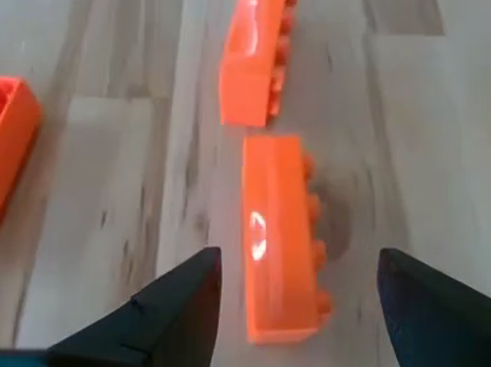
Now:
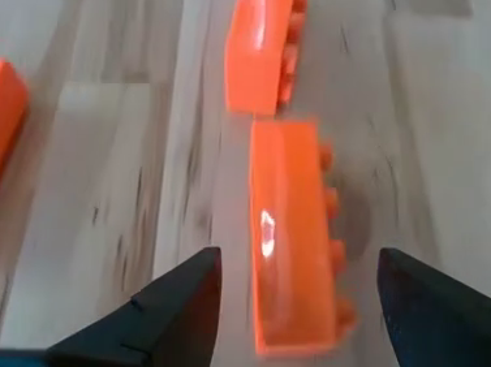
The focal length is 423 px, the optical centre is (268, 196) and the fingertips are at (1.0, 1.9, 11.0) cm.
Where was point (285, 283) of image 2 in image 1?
[275, 277]
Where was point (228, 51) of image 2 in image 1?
[222, 70]
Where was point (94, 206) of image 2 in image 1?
[102, 210]
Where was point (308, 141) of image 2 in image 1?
[293, 152]
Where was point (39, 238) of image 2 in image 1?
[53, 241]
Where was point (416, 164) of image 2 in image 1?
[391, 173]
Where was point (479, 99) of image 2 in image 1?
[449, 113]
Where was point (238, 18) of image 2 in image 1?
[232, 42]
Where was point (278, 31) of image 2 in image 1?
[267, 53]
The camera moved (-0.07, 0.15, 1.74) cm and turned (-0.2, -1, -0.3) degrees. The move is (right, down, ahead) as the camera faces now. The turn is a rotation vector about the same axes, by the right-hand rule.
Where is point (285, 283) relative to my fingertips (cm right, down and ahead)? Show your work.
Same point in image 1: (275, 277)
Lens distortion: small
Corrected for the turn = (275, 277) rotated by (0.2, 1, 0.3) degrees = (282, 276)
Parallax in y = 276 - 283 = -7 px, too small to triangulate
Depth ≈ 10.8 cm
Right of the camera = (x - centre x) · depth / focal length = (285 - 268) · 10.8 / 423 = 0.4 cm
Down from the camera = (y - centre y) · depth / focal length = (283 - 196) · 10.8 / 423 = 2.2 cm
From the fingertips = (right, down, depth) - fingertips = (0.4, 2.2, 10.8) - (1.0, 1.9, 11.0) = (-0.6, 0.3, -0.2) cm
Between the fingers? yes
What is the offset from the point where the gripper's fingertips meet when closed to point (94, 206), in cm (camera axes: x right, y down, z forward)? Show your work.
Same point in image 1: (102, 210)
Lens distortion: small
Corrected for the turn = (102, 210) rotated by (0.2, 1, 0.3) degrees = (110, 208)
Parallax in x = 110 - 94 = 16 px
Pixels from centre = 110 - 268 = -158 px
Depth = (focal length · move right - pixels from centre · move ahead) / parallax = (423 · (-0.07) - (-158) · 1.74) / 16 = (-29.61 - (-274.92)) / 16 = 245.31 / 16 = 15.3 cm
Right of the camera = (x - centre x) · depth / focal length = (94 - 268) · 15.3 / 423 = -6.3 cm
Down from the camera = (y - centre y) · depth / focal length = (206 - 196) · 15.3 / 423 = 0.4 cm
From the fingertips = (right, down, depth) - fingertips = (-6.3, 0.4, 15.3) - (1.0, 1.9, 11.0) = (-7.3, -1.5, 4.3) cm
Between the fingers? no
